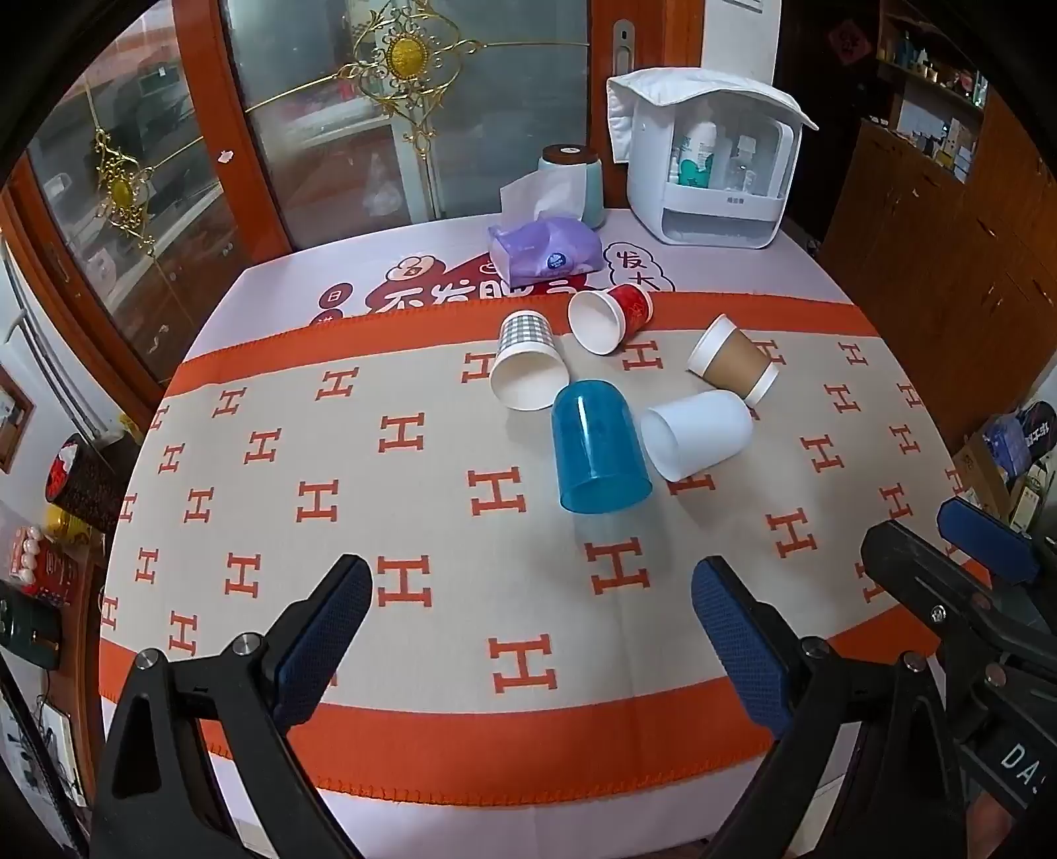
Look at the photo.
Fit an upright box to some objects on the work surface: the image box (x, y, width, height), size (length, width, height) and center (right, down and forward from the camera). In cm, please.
1. blue plastic cup: [552, 380, 100, 134], [9.9, 6.9, 6.2], [5.3, 2.0, 33.4] cm

